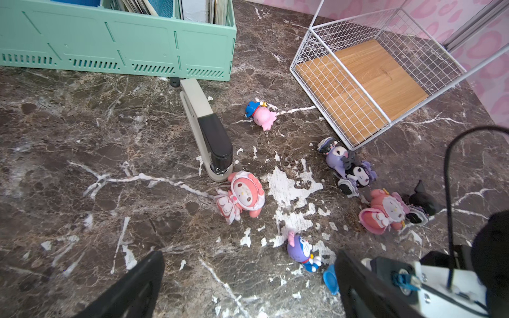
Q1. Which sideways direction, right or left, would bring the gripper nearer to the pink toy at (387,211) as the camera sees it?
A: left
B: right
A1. B: right

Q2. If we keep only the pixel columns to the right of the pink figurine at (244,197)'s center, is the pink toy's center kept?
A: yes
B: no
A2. A: yes

